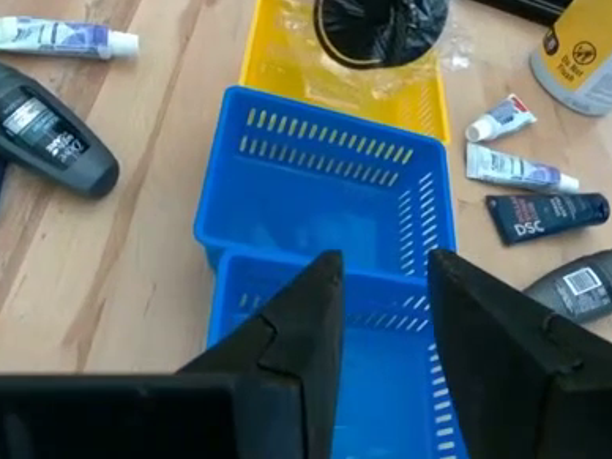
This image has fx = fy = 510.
* **the white toothpaste-type tube at (499, 169) side-to-side offset relative to the gripper (m; positive means left):** -0.13
* **gripper approach distance the white toothpaste-type tube at (499, 169) (m):** 0.31
* **required lateral move for the yellow bin at (393, 95):** right
* **jaw tips to the yellow bin at (393, 95) forward along the gripper's pointing direction (m):** 0.34
